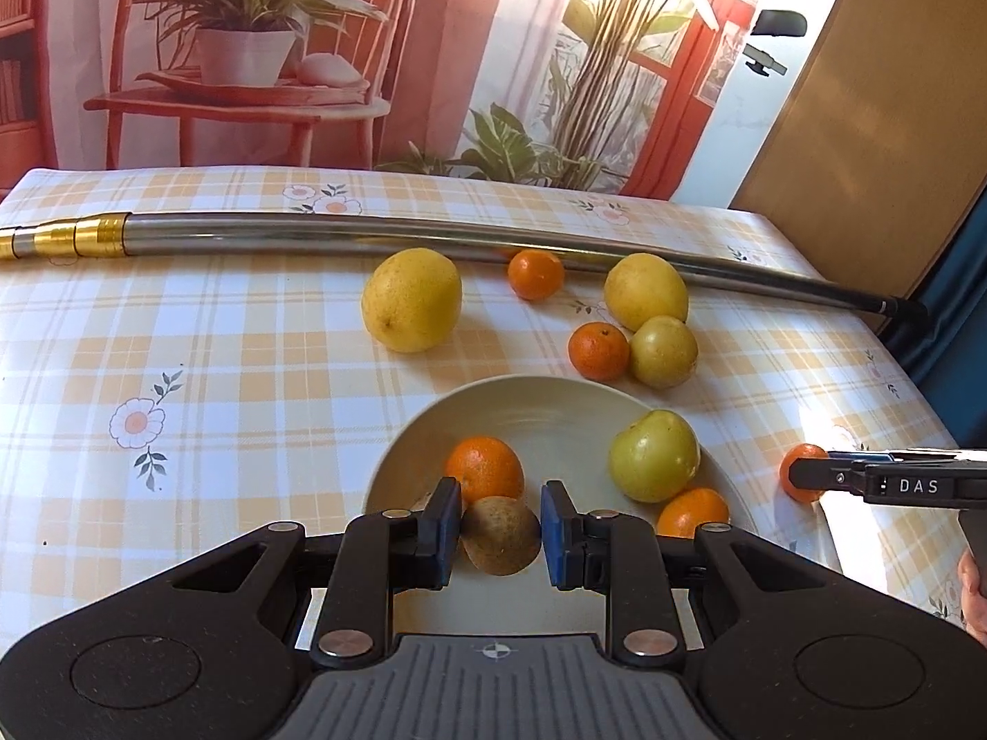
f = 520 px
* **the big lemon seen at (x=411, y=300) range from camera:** 26.1 cm
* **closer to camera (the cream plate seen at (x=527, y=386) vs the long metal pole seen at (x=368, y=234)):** The cream plate
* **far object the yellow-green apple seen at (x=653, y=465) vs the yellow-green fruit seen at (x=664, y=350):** The yellow-green fruit
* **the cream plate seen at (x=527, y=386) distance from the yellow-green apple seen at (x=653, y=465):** 7.6 cm
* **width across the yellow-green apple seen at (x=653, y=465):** 4.7 cm
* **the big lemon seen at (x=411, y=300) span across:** 5.5 cm
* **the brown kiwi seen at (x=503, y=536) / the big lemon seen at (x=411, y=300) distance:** 15.3 cm
